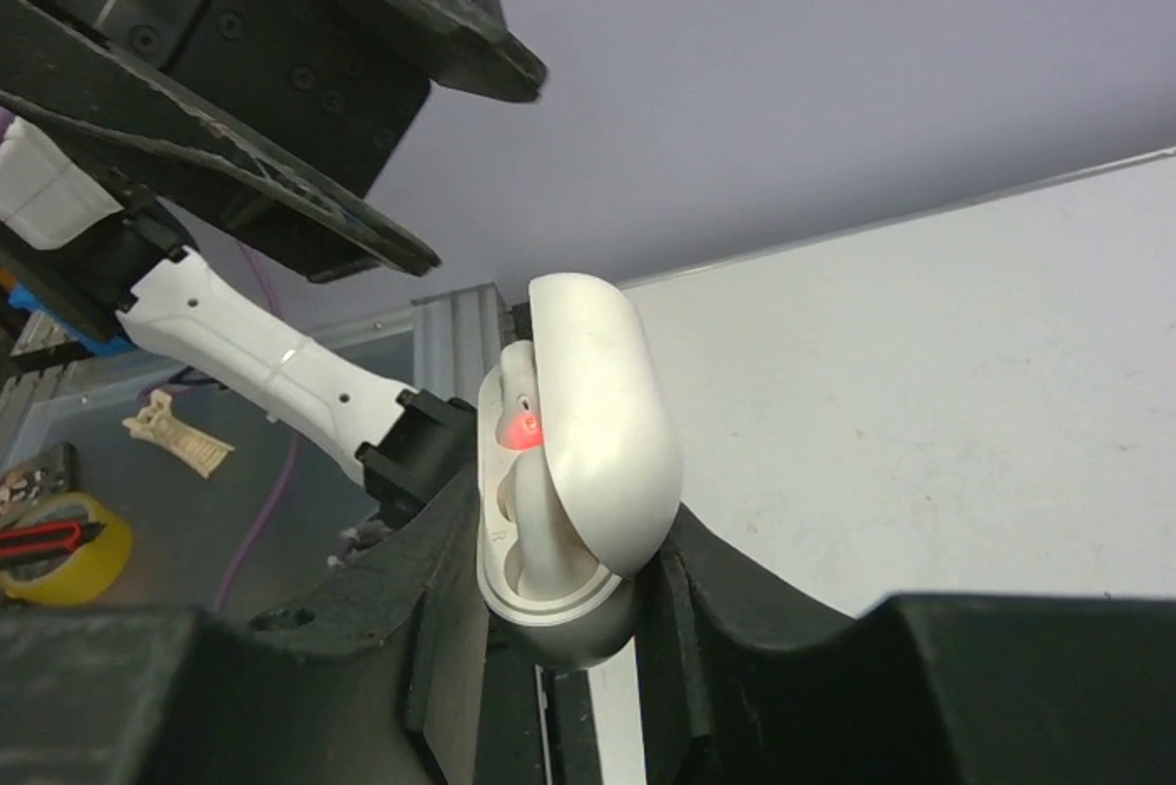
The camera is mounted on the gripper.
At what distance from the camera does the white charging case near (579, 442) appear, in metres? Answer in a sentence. The white charging case near (579, 442) appears at a camera distance of 0.097m.
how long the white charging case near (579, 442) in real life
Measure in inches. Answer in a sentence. The longest side of the white charging case near (579, 442) is approximately 2.4in.
